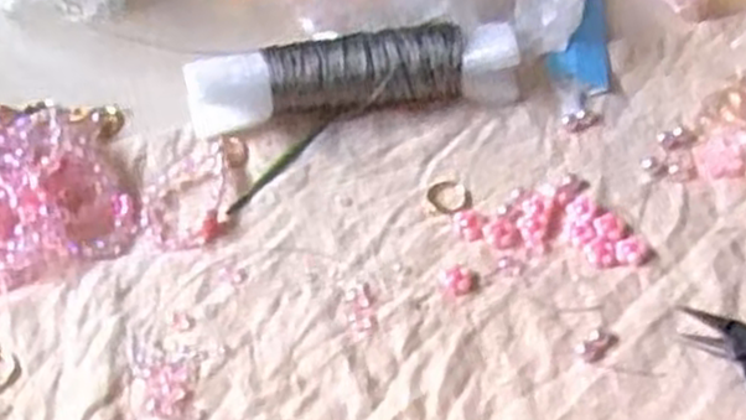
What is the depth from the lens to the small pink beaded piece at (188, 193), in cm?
51.1
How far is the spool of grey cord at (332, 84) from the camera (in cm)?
52.1
